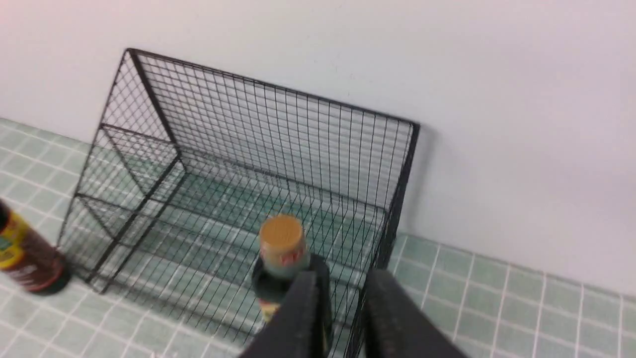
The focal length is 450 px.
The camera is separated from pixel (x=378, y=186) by 23.8 in.
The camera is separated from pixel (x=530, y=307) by 23.3 in.
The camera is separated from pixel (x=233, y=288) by 24.6 in.
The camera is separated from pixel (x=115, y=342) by 23.3 in.
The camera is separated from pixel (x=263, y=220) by 27.1 in.
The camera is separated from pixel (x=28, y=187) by 30.3 in.
